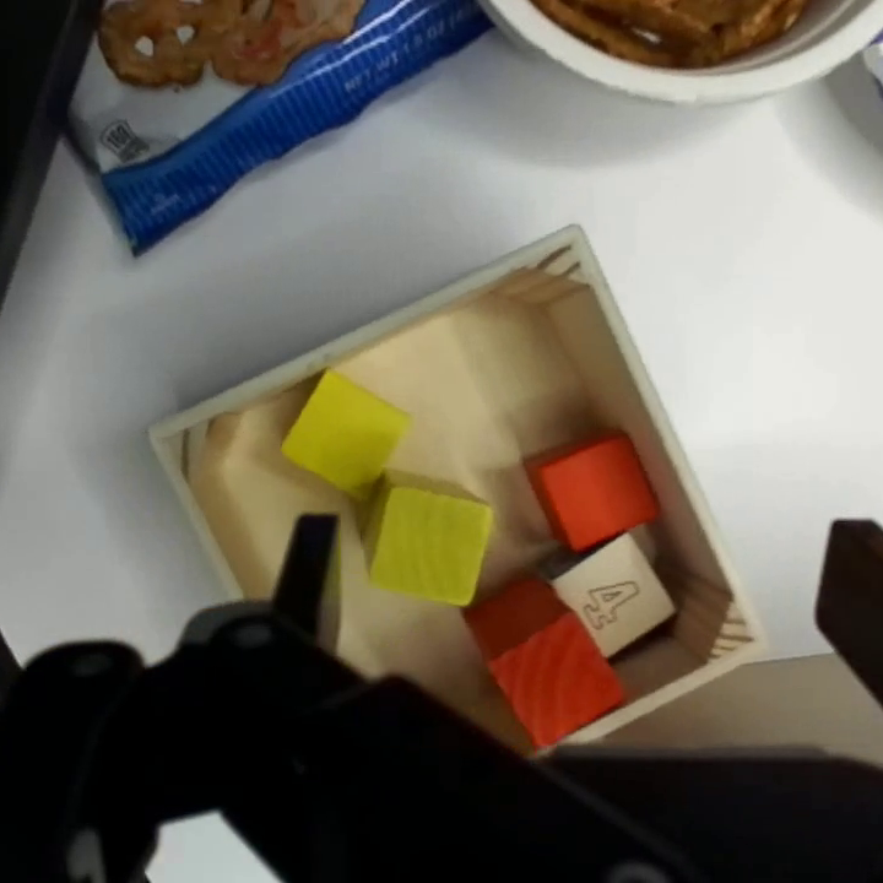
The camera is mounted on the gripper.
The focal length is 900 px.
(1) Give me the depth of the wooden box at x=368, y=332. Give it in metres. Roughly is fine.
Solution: ~0.25 m.
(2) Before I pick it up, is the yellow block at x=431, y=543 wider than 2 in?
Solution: No.
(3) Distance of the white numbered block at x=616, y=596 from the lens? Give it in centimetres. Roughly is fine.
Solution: ~28 cm.
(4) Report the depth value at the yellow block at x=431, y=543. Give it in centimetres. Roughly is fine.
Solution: ~25 cm.
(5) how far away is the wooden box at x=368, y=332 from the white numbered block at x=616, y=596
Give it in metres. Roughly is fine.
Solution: ~0.11 m.
